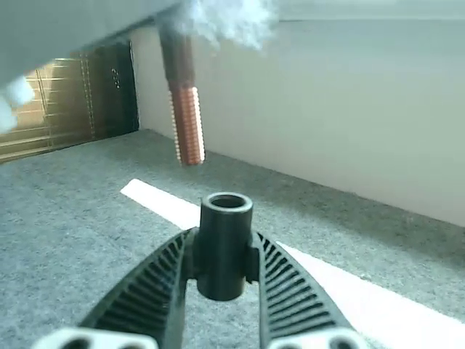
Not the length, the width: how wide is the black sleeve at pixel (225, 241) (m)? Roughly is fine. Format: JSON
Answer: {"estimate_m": 0.02}
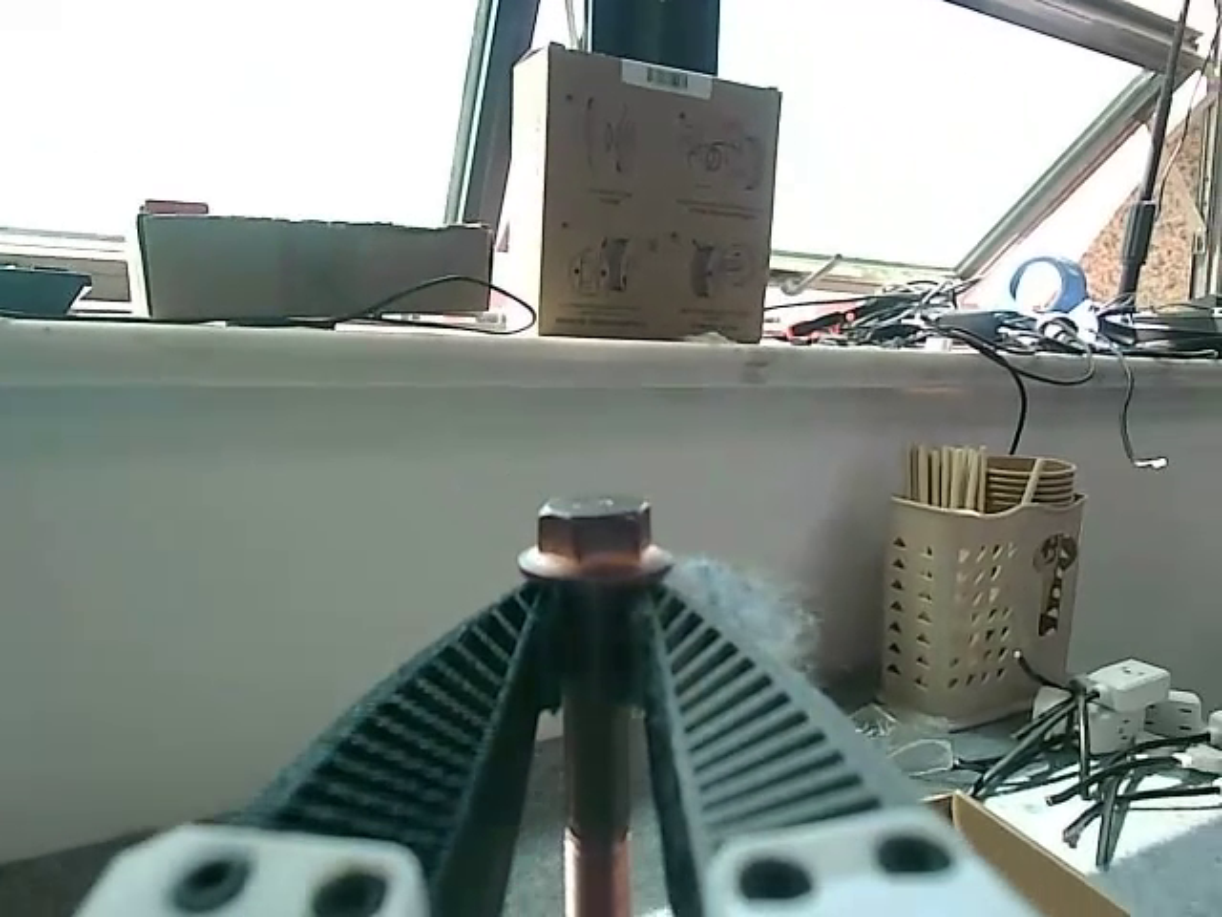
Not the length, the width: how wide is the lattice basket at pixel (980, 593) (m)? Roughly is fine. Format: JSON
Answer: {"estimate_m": 0.14}
